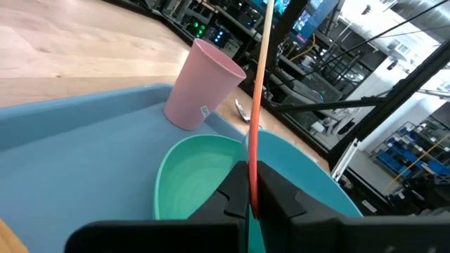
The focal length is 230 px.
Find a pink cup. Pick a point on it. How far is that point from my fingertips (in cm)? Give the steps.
Where the fingertips would meet: at (248, 168), depth ≈ 11.0 cm
Pink cup: at (211, 76), depth ≈ 26.6 cm
Forward = object depth - fingertip depth = 26.6 - 11.0 = 15.6 cm
Right of the fingertips ≈ -2.7 cm
Down from the fingertips ≈ -8.1 cm
Distance = √(forward² + right² + down²) = √(15.6² + (-2.7)² + (-8.1)²) = 17.8 cm
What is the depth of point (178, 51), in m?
0.618
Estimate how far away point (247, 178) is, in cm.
8.6
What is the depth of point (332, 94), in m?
1.989
